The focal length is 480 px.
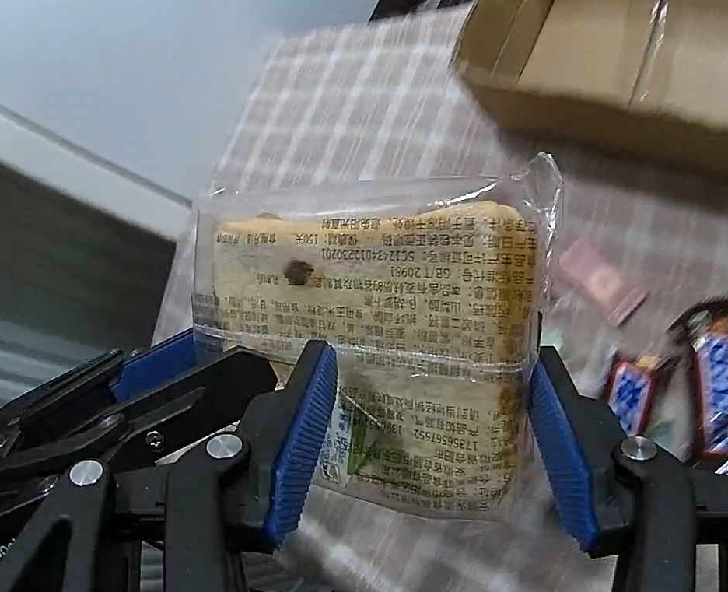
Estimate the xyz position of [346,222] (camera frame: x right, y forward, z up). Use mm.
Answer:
(-5, 122, 19)

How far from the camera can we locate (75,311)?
53.7 centimetres

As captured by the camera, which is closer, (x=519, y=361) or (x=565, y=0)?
(x=519, y=361)

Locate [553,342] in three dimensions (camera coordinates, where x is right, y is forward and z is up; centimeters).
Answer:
(9.7, 23.4, -2.6)

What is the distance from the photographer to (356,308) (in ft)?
0.40

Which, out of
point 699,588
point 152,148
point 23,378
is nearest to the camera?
point 699,588

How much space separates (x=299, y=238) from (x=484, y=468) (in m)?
0.08

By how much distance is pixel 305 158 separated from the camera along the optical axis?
38.9 centimetres

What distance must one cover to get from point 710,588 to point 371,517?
19.5cm

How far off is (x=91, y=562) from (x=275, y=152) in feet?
1.32

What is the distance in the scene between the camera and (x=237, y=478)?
0.250 feet

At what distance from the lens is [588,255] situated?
0.23 meters

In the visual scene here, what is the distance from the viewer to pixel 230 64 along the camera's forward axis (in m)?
0.47

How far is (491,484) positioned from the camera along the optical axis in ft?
0.36

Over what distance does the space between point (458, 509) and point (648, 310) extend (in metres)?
0.15

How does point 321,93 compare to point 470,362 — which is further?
point 321,93

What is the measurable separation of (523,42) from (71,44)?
39.3cm

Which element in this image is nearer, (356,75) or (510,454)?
(510,454)

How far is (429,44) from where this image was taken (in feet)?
1.10

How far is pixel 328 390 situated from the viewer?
114 millimetres

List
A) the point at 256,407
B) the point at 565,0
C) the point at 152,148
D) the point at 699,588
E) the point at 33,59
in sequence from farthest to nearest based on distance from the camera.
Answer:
the point at 152,148
the point at 33,59
the point at 565,0
the point at 699,588
the point at 256,407

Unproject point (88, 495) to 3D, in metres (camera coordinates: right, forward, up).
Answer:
(-0.046, 0.065, -0.034)

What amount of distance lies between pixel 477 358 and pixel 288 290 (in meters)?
0.06
